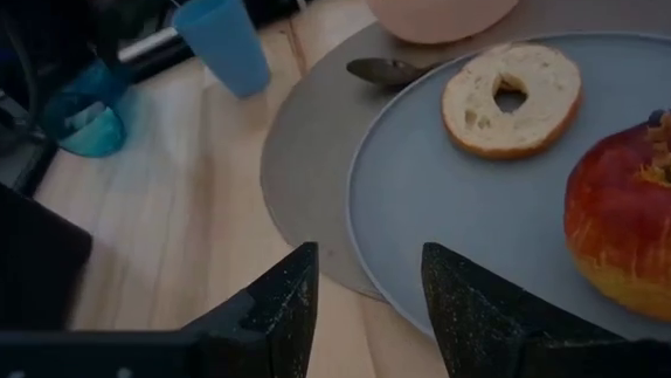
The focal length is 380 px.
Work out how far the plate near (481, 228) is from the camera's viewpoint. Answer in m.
0.235 m
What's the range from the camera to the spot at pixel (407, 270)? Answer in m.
0.233 m
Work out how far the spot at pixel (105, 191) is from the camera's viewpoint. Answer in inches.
17.4 in
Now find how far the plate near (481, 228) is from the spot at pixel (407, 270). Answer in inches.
2.1 in
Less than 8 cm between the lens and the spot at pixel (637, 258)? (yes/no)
No
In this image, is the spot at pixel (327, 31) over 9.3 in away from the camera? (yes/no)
Yes
